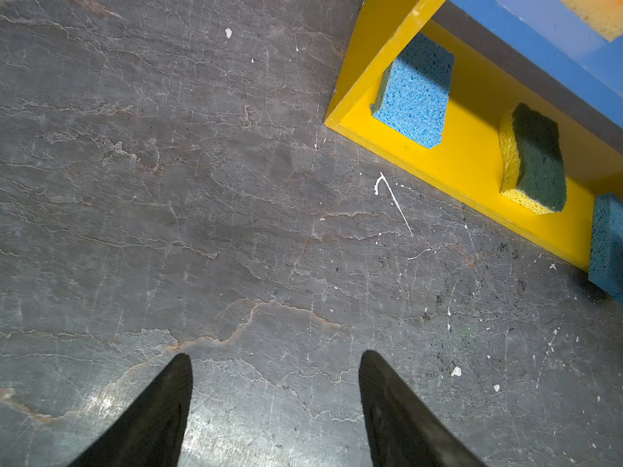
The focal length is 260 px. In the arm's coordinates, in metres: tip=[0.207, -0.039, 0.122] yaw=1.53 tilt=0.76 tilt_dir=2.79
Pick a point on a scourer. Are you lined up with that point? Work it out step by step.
Scourer: pixel (535, 162)
Going straight down, the gripper lands at: (233, 331)
Offset right in the image: about 0.329 m
Offset up in the image: about 0.158 m
Image right, in the arm's axes = (cos(yaw), sin(yaw)) = (cos(1.53), sin(1.53)) = (0.041, 0.999)
Image up, in the arm's axes = (-sin(yaw), cos(yaw)) = (-0.999, 0.041)
Move = offset right * image right + offset up * image up = 0.329 * (0.041, 0.999) + 0.158 * (-0.999, 0.041) = (-0.144, 0.335) m
Target = tip + move = (0.207, -0.039) + (-0.144, 0.335) = (0.063, 0.296) m
Length of the move = sqrt((-0.144)^2 + 0.335^2) = 0.365 m
Lined up (within 0.02 m)? 0.365 >= 0.02, so no
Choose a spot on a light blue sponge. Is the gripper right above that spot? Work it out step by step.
Light blue sponge: pixel (413, 92)
Going straight down, the gripper lands at: (233, 331)
Offset right in the image: about 0.178 m
Offset up in the image: about 0.216 m
Image right, in the arm's axes = (cos(yaw), sin(yaw)) = (cos(1.53), sin(1.53)) = (0.041, 0.999)
Image up, in the arm's axes = (-sin(yaw), cos(yaw)) = (-0.999, 0.041)
Move = offset right * image right + offset up * image up = 0.178 * (0.041, 0.999) + 0.216 * (-0.999, 0.041) = (-0.208, 0.187) m
Target = tip + move = (0.207, -0.039) + (-0.208, 0.187) = (-0.001, 0.148) m
Length of the move = sqrt((-0.208)^2 + 0.187^2) = 0.280 m
Lined up (within 0.02 m)? 0.280 >= 0.02, so no
